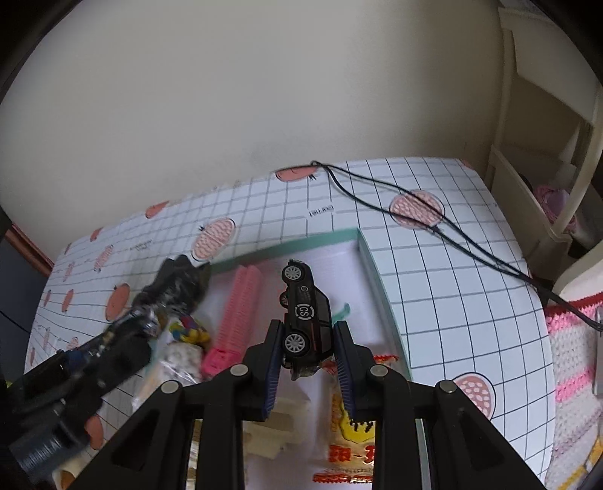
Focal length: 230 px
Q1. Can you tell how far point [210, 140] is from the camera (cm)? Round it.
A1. 34

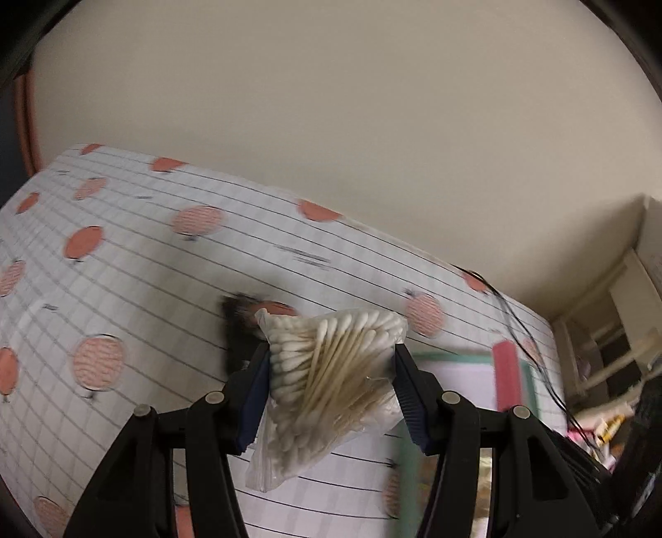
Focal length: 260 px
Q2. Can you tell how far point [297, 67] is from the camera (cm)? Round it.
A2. 26

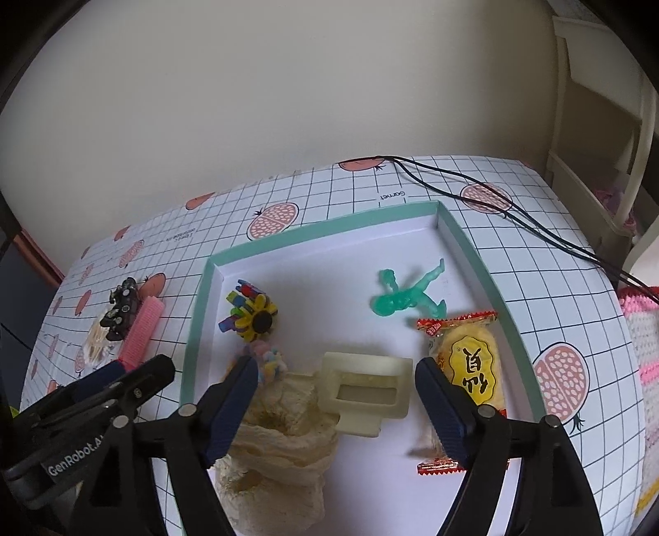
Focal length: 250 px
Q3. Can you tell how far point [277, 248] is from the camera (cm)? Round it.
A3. 23

